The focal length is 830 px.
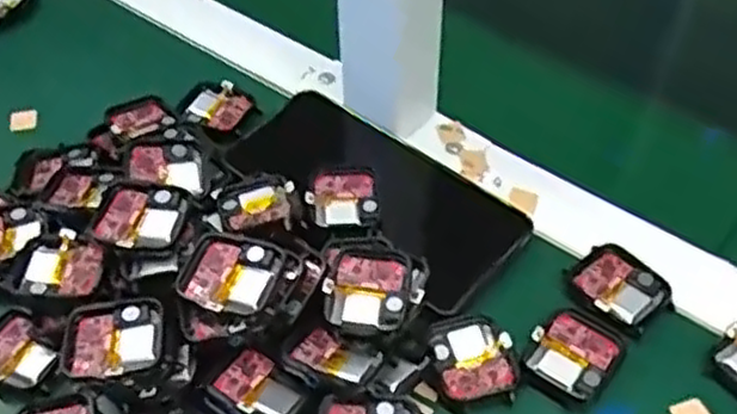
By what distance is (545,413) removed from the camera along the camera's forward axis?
369 millimetres

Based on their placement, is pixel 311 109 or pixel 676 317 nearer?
pixel 676 317

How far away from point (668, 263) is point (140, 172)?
0.877 ft

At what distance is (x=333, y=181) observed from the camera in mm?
439

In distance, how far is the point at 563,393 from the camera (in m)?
0.373

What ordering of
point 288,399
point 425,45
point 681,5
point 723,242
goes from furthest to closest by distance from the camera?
point 681,5
point 723,242
point 425,45
point 288,399

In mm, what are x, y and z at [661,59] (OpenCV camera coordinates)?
(298, -151, 857)

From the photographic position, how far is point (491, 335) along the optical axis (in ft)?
1.283

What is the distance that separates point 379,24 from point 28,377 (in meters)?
0.246

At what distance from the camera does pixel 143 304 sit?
363 millimetres

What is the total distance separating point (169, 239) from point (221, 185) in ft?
0.190

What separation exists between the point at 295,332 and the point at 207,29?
31.8 cm

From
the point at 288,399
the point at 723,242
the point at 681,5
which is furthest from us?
the point at 681,5

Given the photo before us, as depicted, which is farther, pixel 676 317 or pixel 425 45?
pixel 425 45

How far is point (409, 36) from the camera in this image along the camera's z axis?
44.1 cm

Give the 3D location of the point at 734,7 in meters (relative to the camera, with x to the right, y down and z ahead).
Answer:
(0.371, -0.202, 0.854)

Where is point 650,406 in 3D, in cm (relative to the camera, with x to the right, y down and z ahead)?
(12.5, 8.8, 37.1)

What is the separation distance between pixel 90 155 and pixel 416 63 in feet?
0.619

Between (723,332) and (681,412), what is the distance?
46 mm

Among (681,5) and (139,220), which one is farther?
(681,5)

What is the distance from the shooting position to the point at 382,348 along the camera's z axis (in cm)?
36.3

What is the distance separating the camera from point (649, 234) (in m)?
0.433

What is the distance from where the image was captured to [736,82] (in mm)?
879
